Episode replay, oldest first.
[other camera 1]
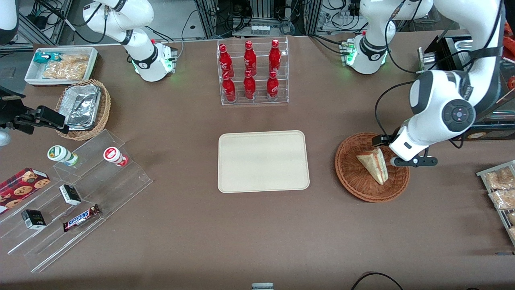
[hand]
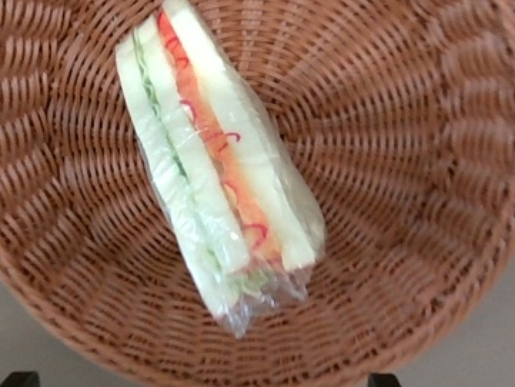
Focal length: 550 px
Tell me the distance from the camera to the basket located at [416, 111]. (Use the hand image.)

30.2 cm.

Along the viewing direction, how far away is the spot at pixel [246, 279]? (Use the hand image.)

20.9 cm.

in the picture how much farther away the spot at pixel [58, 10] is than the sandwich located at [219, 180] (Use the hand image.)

5.7 cm.

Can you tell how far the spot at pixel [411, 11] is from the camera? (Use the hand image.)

28.6 cm.

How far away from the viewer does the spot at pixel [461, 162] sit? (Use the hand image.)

29.8 cm.

